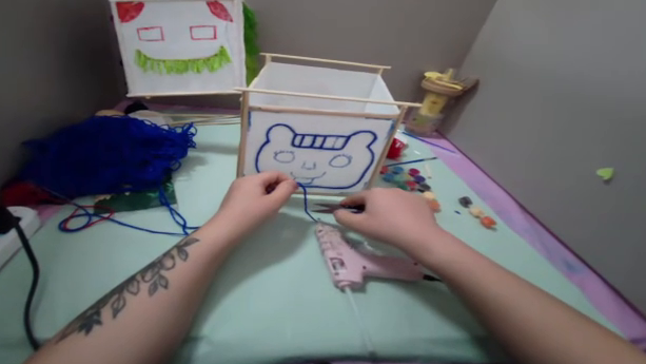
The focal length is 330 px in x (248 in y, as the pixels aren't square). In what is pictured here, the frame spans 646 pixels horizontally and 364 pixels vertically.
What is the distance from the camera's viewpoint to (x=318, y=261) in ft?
1.455

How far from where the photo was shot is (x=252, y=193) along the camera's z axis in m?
0.388

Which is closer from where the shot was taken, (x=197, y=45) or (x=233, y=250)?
(x=233, y=250)

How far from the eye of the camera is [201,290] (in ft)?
1.140

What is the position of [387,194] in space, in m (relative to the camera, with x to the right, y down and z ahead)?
(0.071, 0.016, 0.405)

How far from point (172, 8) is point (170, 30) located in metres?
0.043

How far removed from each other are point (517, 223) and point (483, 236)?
0.076 m

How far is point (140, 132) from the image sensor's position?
1.545 ft

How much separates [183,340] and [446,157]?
611 mm

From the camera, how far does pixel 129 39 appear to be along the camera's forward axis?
16.34 inches

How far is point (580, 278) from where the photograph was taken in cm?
52.7

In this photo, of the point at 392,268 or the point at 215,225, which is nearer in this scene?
the point at 215,225

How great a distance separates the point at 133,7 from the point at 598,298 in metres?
0.792

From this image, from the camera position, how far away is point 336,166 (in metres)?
0.486

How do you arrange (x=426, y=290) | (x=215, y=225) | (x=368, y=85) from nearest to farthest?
(x=215, y=225) < (x=426, y=290) < (x=368, y=85)

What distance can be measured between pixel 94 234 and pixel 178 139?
208 mm

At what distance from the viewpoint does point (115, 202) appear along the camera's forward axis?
0.439 m

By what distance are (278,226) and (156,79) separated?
0.352 metres

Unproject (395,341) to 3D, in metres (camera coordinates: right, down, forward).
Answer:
(0.066, 0.199, 0.396)

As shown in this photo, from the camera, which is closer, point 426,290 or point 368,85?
point 426,290

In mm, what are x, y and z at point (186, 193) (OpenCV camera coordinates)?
(-204, 24, 493)

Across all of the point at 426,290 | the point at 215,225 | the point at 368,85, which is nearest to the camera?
the point at 215,225

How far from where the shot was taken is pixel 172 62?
45.2 cm
